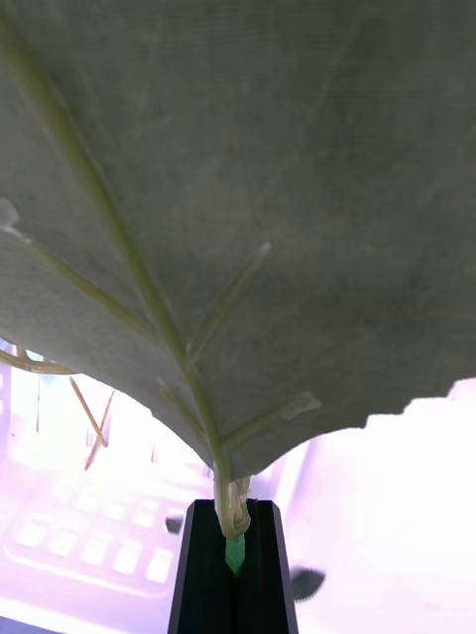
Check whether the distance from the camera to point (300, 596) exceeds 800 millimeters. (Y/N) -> N.
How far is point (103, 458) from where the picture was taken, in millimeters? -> About 343 millimeters from the camera.
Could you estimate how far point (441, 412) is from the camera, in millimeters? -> 304 millimeters, roughly.
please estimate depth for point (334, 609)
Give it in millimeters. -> Around 375 millimeters.
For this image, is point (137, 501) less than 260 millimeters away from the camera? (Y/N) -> N.
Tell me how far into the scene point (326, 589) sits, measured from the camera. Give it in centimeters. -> Maybe 36.9 centimeters.
